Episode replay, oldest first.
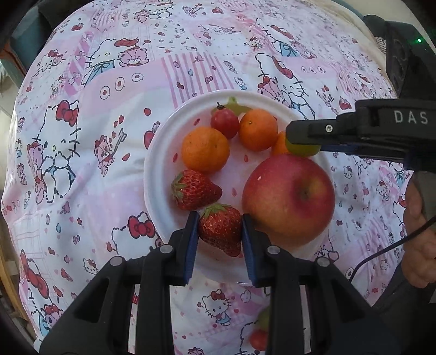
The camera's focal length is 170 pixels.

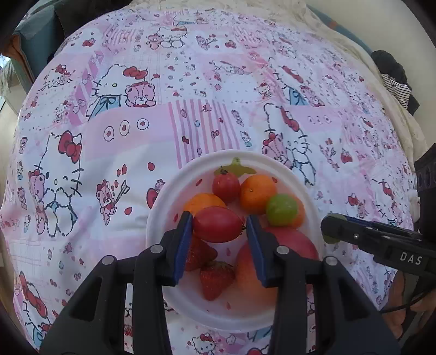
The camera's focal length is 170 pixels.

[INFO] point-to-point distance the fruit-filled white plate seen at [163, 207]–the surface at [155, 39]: 35.3 centimetres
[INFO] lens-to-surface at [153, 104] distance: 19.1 centimetres
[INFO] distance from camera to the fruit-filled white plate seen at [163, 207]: 14.9 centimetres
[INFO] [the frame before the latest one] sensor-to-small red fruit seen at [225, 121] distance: 15.8 centimetres
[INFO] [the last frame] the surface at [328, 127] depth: 26.2 centimetres
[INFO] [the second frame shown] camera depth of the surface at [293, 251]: 7.6 centimetres
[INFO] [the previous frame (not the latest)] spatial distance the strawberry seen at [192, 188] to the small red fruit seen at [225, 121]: 7.4 centimetres
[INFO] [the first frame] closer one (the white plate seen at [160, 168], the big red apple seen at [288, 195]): the big red apple
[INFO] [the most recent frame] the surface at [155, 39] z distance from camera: 25.9 centimetres
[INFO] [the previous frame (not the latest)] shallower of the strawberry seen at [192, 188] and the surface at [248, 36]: the strawberry seen at [192, 188]
